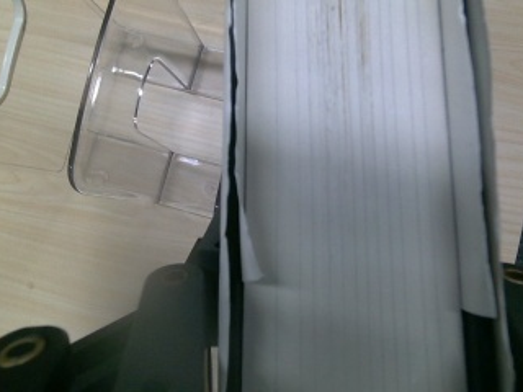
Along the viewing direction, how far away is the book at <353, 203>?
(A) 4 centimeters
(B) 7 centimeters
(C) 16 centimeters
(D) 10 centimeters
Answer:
(B)
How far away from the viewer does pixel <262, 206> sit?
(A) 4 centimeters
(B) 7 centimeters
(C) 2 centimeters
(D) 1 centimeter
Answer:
(B)
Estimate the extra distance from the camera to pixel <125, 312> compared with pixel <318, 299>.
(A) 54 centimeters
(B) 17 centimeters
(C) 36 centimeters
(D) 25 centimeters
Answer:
(D)
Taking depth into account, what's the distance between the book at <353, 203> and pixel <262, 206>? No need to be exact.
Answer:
2 centimeters
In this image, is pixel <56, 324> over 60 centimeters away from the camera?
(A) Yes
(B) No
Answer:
(B)
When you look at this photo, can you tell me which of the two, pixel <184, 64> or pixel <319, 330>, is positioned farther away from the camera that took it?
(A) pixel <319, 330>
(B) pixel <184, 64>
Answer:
(B)
